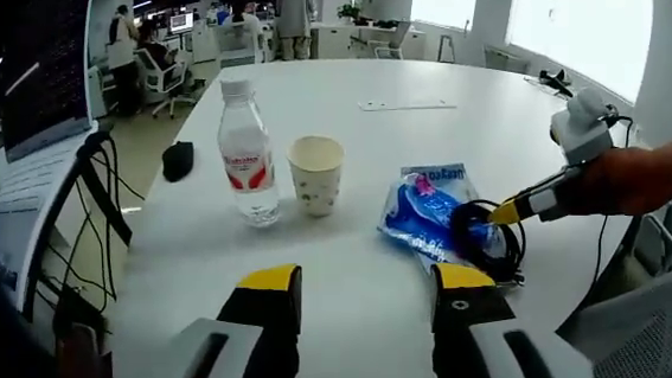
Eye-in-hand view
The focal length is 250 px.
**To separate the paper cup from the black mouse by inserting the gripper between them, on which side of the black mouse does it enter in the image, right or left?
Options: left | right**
right

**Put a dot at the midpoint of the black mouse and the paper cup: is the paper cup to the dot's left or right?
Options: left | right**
right

